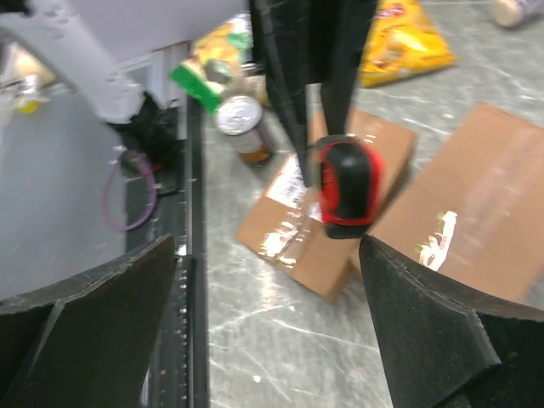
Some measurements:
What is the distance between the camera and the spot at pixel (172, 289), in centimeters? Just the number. 54.9
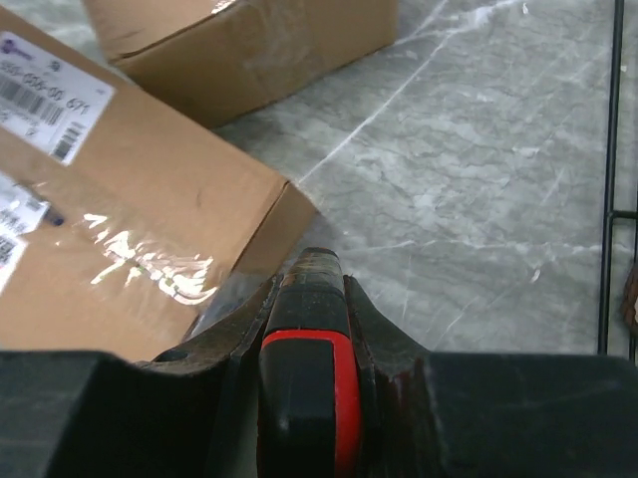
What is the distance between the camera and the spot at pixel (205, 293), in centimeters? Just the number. 18.2
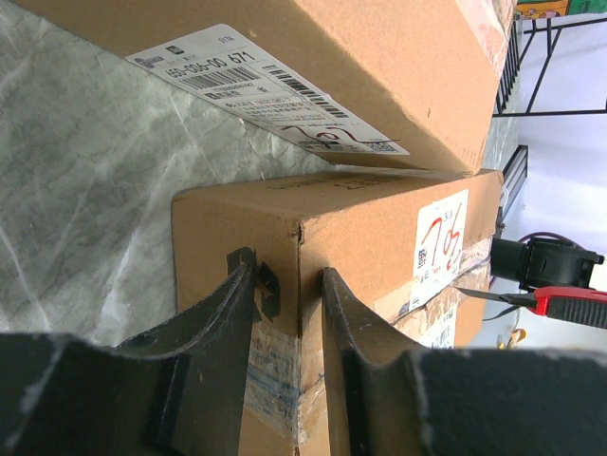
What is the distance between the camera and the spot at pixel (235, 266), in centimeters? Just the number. 15.8
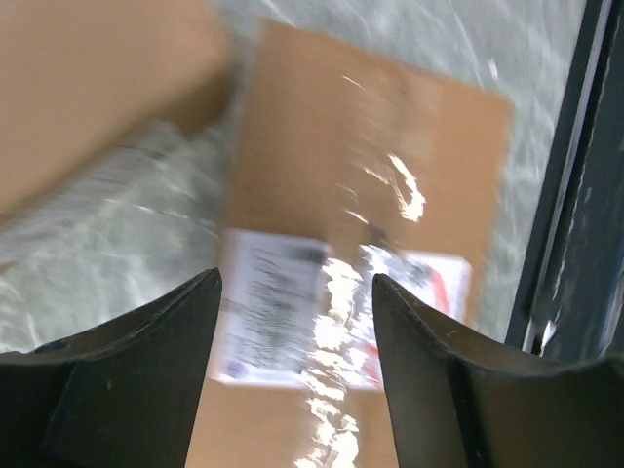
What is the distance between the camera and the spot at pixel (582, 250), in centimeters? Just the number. 34.3
